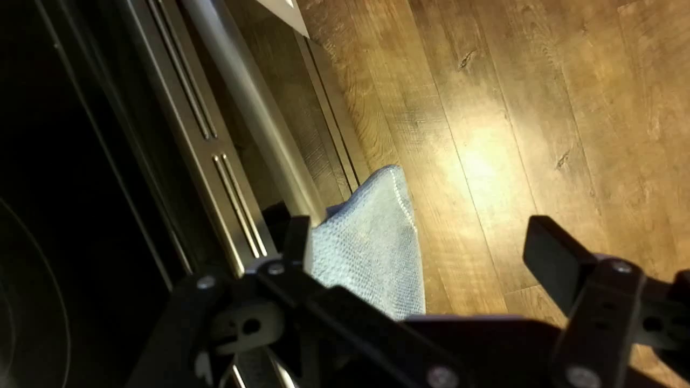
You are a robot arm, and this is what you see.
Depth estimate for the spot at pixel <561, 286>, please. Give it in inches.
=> It's about 5.3 in away.
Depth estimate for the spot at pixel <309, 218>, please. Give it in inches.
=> It's about 6.1 in away.
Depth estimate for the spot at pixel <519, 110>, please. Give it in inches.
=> It's about 42.0 in away.
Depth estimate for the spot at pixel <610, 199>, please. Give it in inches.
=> It's about 42.7 in away.
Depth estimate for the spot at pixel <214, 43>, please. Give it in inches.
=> It's about 10.8 in away.
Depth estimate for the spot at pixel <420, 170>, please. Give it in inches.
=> It's about 45.0 in away.
